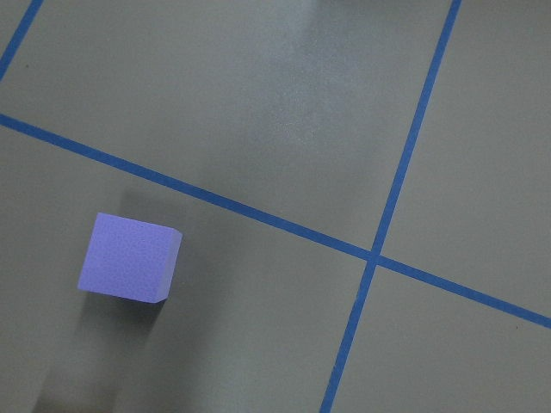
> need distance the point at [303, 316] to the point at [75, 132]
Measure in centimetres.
28.0 cm
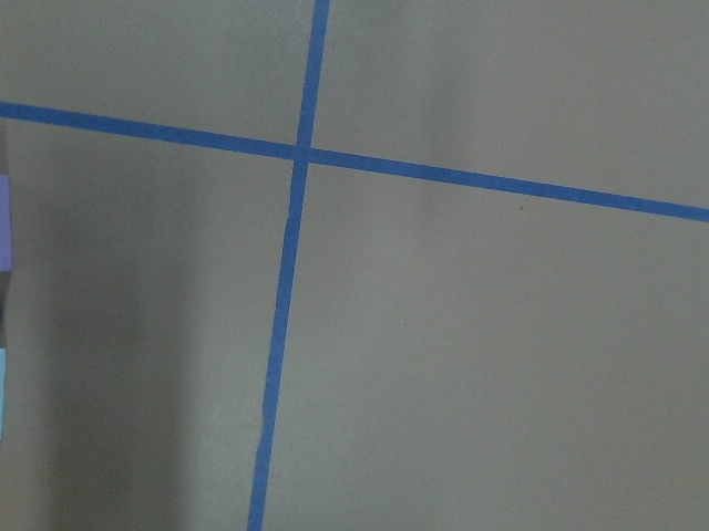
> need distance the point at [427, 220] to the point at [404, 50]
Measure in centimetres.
12.2 cm
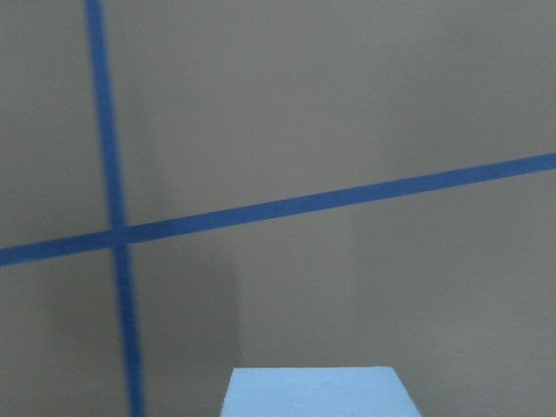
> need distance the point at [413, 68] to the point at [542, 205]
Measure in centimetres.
11.4 cm
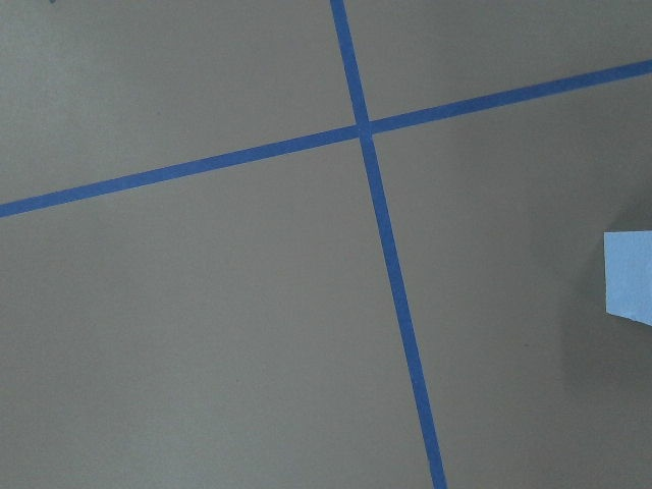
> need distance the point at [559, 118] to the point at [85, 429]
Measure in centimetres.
43.2 cm
